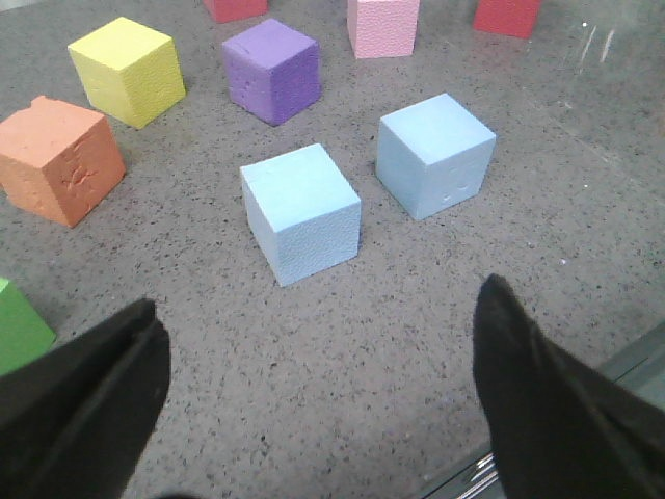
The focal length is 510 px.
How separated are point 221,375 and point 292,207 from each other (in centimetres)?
10.9

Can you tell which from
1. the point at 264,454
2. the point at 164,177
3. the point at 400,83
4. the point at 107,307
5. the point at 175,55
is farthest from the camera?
the point at 400,83

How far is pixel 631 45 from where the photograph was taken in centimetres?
53.9

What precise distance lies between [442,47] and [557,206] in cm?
23.1

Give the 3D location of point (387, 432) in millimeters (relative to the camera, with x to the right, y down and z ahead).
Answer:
(30, 115, 286)

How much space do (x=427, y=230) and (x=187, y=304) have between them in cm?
17.8

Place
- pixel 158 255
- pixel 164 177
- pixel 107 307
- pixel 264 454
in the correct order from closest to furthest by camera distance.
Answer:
pixel 264 454, pixel 107 307, pixel 158 255, pixel 164 177

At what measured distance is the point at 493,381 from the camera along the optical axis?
9.9cm

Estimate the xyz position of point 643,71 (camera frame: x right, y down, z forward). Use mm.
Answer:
(307, -154, 509)

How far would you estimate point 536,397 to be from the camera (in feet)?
0.279

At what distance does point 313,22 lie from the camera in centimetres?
56.8

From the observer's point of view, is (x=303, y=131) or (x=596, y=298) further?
(x=303, y=131)

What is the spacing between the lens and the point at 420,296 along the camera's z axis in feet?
1.121

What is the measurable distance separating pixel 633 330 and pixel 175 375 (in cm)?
28.7

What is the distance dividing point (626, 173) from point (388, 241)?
8.26 inches

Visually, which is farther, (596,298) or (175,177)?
(175,177)

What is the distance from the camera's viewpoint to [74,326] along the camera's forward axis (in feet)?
1.067

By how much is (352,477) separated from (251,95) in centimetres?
31.1

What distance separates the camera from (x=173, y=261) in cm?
35.9

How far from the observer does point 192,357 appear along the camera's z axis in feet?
1.028

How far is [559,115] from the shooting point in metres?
0.464

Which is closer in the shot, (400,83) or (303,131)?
(303,131)

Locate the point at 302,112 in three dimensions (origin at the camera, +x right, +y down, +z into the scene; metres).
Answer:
(-0.028, -0.104, 0.466)
